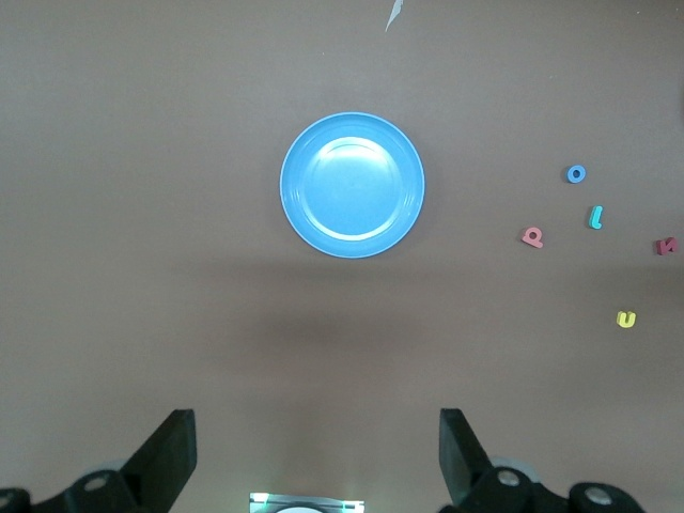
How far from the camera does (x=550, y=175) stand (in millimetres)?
589

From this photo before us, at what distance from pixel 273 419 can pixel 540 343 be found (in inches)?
17.23

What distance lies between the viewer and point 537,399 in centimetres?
66.0

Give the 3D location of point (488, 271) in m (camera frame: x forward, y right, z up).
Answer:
(0.617, 0.214, -0.016)

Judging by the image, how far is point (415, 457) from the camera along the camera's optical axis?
0.678 metres

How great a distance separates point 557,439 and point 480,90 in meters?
0.564

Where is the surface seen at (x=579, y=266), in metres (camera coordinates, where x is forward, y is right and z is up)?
(0.617, 0.352, -0.008)

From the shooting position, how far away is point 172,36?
546mm

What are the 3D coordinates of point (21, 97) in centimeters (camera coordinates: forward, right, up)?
(56.0, -44.1, 22.3)

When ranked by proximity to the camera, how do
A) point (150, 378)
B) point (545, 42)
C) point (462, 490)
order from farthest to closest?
point (150, 378), point (545, 42), point (462, 490)

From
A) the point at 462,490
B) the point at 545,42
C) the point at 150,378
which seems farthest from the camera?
the point at 150,378

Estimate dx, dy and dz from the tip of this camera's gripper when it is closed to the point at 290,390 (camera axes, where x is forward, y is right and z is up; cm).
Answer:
(48.7, -7.6, -14.2)

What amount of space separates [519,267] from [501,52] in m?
0.301

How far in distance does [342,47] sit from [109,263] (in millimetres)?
454

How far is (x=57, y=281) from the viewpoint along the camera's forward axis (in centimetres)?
61.4

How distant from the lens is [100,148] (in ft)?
1.886

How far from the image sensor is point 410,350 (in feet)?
2.097

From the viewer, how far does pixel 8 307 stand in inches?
24.45

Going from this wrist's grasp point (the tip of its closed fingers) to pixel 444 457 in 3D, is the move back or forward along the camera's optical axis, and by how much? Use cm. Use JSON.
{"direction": "back", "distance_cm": 2.3}

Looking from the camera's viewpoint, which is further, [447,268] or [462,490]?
[447,268]

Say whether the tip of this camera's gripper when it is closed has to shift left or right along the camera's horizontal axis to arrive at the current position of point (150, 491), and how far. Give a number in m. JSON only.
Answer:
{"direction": "left", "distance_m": 0.045}

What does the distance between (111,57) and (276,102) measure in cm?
22.7

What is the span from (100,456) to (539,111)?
86.1 cm

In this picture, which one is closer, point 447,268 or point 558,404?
point 447,268

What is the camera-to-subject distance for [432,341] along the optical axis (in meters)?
0.637

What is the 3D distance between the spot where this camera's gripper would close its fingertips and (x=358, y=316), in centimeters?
46.5

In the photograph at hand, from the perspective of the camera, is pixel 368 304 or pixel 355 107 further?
pixel 368 304
